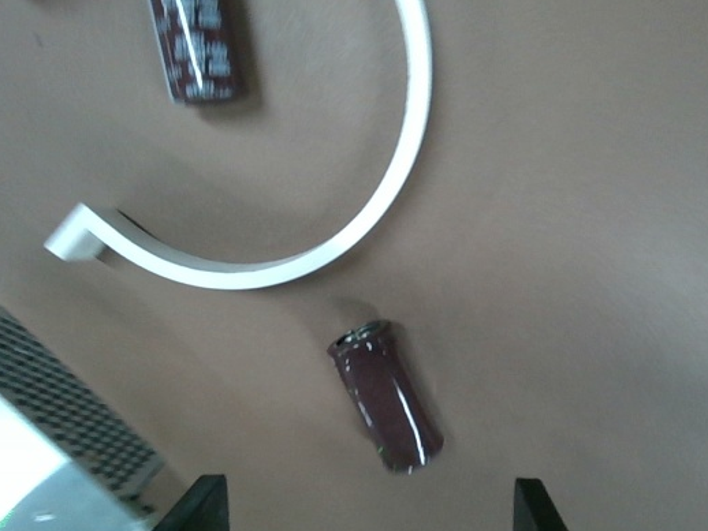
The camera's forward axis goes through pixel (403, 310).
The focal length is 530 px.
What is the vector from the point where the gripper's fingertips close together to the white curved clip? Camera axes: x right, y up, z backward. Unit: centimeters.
(-0.6, 9.7, -4.7)

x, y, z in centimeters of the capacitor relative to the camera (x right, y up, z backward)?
(-0.7, -3.7, -22.9)

